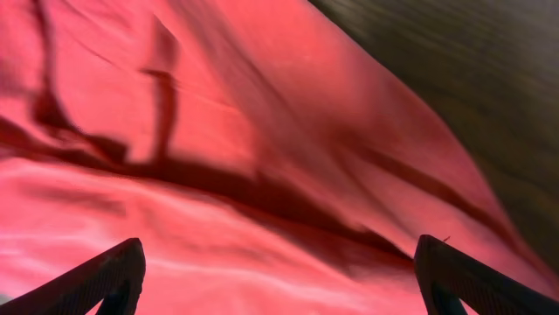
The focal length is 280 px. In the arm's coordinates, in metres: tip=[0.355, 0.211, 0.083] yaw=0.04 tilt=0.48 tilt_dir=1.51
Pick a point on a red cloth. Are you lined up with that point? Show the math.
Red cloth: at (214, 135)
Going straight down, the gripper lands at: (270, 216)
Error right in the picture ≈ -0.037 m
Error up in the picture ≈ 0.054 m
Picture right, in the arm's axes = (cos(yaw), sin(yaw)) = (cos(0.04), sin(0.04)) = (0.999, 0.040)
Picture up, in the arm's axes = (-sin(yaw), cos(yaw)) = (-0.040, 0.999)
Move = error right × picture right + error up × picture up = -0.037 × (0.999, 0.040) + 0.054 × (-0.040, 0.999) = (-0.039, 0.052) m
Goal = tip + move = (0.355, 0.211) + (-0.039, 0.052) = (0.316, 0.263) m
Distance to move = √((-0.039)² + 0.052²) = 0.065 m
Lined up (within 0.02 m)? 0.065 ≥ 0.02, so no
